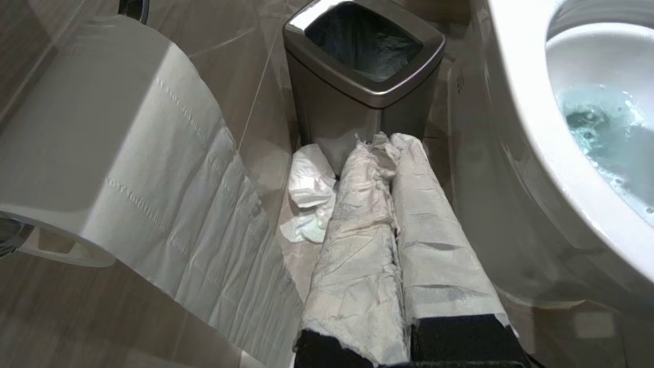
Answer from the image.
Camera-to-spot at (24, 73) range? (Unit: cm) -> 25.5
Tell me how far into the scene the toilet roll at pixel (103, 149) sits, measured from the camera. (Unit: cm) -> 19.4
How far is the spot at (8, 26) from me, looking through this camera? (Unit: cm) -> 24.1
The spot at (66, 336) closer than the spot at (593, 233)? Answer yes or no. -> yes
